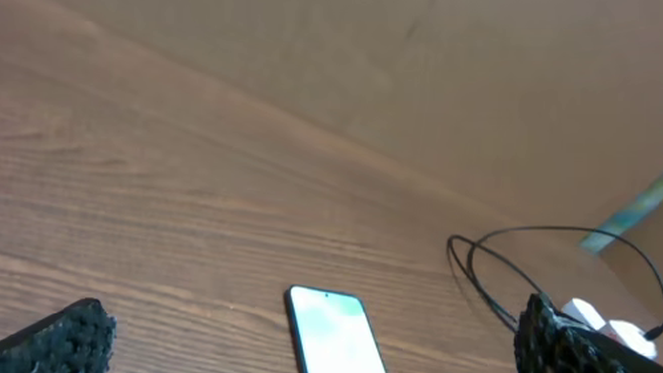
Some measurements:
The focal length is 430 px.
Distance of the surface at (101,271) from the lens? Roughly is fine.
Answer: About 0.28 m
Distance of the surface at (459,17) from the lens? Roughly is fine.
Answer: About 0.62 m
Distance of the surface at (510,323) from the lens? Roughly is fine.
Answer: About 0.53 m
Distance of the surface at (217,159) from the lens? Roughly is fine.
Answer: About 0.44 m
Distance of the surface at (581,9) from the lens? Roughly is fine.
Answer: About 0.65 m
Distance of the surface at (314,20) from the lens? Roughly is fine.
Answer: About 0.58 m
